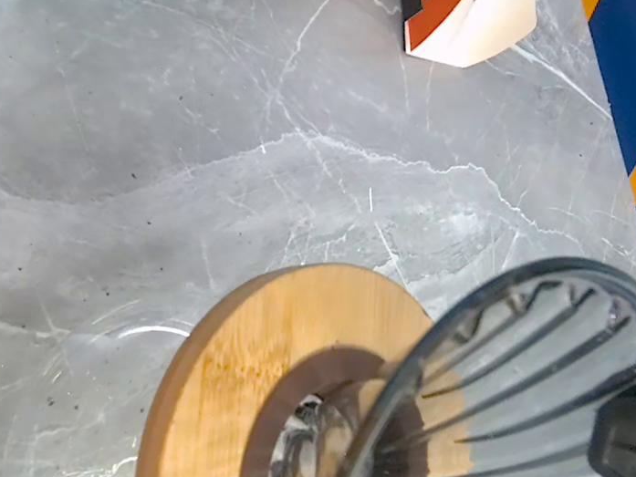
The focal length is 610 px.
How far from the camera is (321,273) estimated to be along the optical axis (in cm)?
15.4

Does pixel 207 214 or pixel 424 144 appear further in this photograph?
pixel 424 144

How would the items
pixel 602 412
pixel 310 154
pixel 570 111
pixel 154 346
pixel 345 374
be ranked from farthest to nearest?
pixel 570 111 > pixel 310 154 > pixel 154 346 > pixel 345 374 > pixel 602 412

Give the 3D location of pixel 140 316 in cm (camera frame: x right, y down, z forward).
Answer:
(-7.3, 3.0, 25.1)

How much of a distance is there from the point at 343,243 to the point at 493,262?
0.126 m

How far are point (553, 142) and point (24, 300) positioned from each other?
0.368 metres

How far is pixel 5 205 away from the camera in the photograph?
0.730ft

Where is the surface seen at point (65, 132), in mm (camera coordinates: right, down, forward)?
(-99, -39, 238)

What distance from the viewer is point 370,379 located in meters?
0.160

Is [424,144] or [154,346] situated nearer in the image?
[154,346]

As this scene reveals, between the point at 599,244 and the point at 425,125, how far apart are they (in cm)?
20.1

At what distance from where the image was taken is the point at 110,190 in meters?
0.247

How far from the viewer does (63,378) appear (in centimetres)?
23.0

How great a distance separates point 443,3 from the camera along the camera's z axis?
0.329 metres

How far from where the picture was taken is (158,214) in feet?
0.850

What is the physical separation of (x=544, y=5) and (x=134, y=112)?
33.1 centimetres

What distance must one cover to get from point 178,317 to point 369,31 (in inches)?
7.25

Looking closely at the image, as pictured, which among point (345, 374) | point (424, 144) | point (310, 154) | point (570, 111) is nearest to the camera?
point (345, 374)

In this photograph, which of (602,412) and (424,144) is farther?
(424,144)

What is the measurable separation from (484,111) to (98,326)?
277 mm

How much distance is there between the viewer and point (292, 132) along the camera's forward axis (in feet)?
1.002

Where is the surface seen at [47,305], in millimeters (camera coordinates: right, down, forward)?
(-102, 24, 229)

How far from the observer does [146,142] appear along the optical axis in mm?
258
